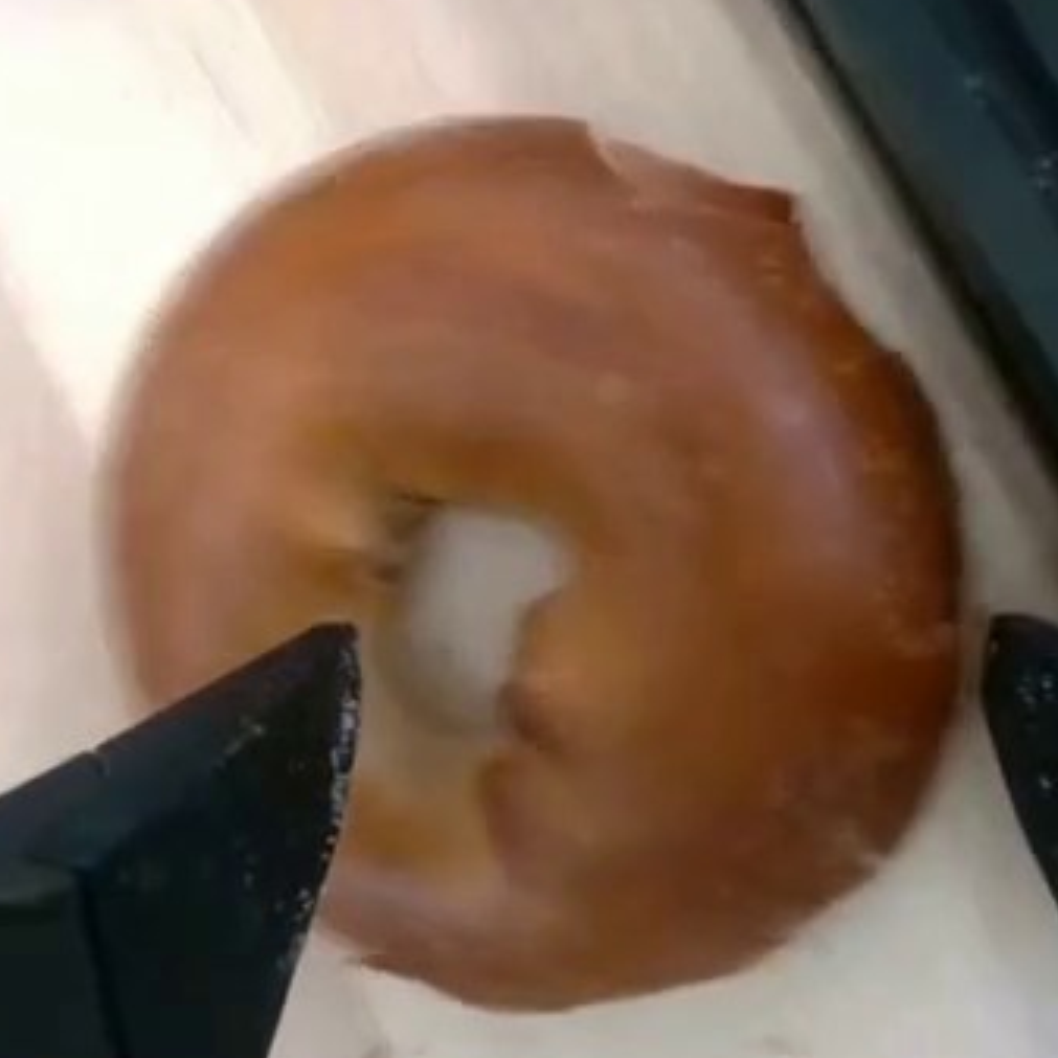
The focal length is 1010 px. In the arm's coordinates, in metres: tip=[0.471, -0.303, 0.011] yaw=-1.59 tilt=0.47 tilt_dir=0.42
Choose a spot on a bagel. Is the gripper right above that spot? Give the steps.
Bagel: at (516, 324)
Going straight down, the gripper lands at: (660, 685)
Error right in the image ~ -0.013 m
Error up in the image ~ 0.037 m
Image right, in the arm's axes = (cos(yaw), sin(yaw)) = (cos(-1.59), sin(-1.59)) = (-0.019, -1.000)
Image up, in the arm's axes = (-sin(yaw), cos(yaw)) = (1.000, -0.019)
Move = error right * image right + error up * image up = -0.013 * (-0.019, -1.000) + 0.037 * (1.000, -0.019) = (0.037, 0.012) m
New position = tip + move = (0.471, -0.303) + (0.037, 0.012) = (0.508, -0.291) m
Distance to move = sqrt(0.037**2 + 0.012**2) = 0.039 m
Lined up (within 0.02 m)? 0.039 >= 0.02, so no
